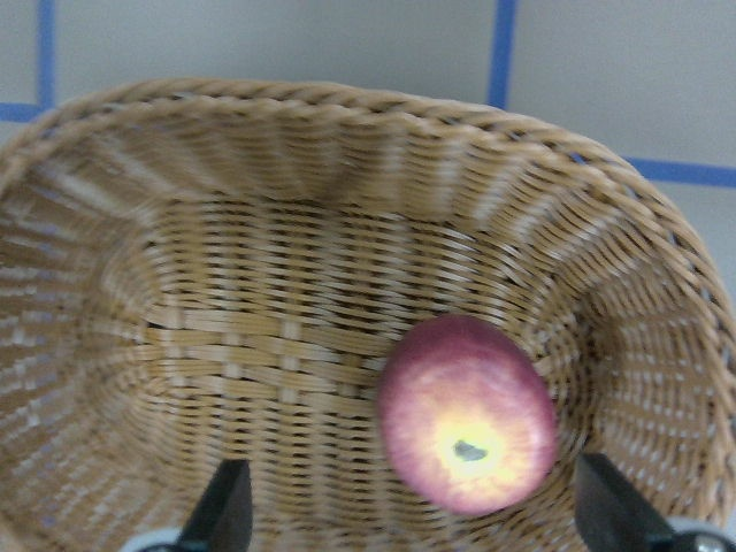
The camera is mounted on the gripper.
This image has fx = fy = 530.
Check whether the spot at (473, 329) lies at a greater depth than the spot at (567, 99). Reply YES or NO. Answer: NO
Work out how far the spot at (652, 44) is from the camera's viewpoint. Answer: 25.7 cm
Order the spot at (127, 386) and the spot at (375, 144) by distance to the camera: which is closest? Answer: the spot at (375, 144)
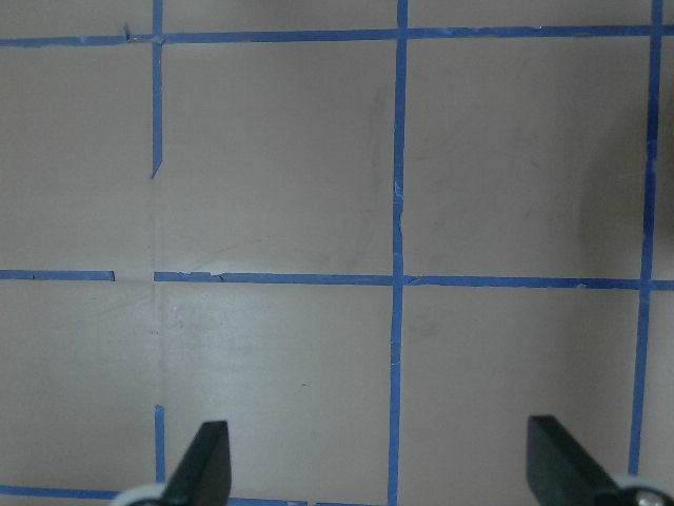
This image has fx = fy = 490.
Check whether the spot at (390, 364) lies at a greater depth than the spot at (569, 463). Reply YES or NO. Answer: YES
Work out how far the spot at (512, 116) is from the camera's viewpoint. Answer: 46.4 cm
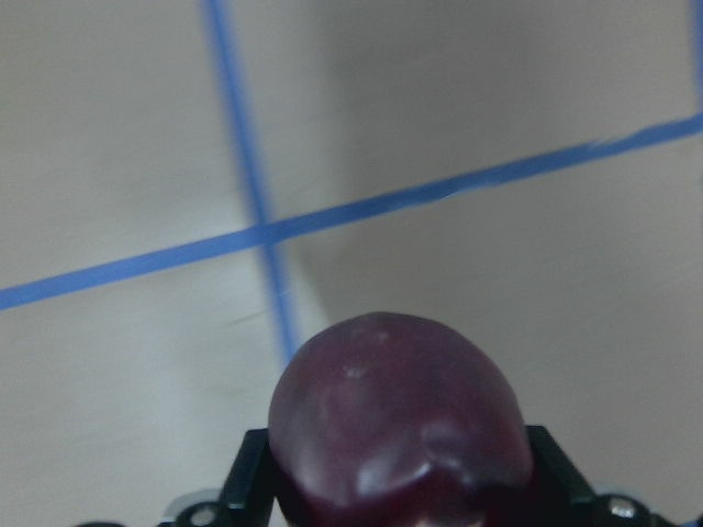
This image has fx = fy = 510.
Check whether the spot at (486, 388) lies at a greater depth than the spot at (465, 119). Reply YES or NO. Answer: NO
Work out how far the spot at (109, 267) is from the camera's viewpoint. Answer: 25.0 cm
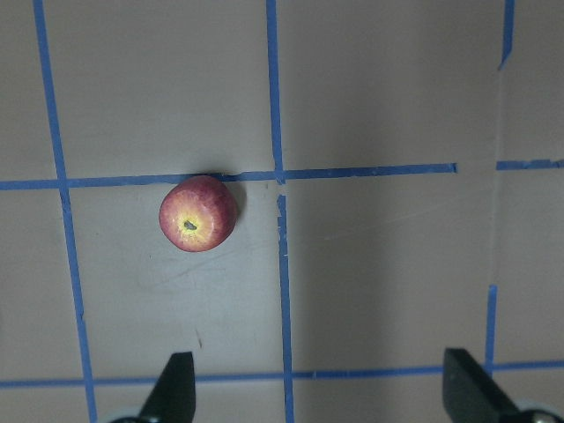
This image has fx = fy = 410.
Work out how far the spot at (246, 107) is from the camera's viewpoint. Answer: 43.4 cm
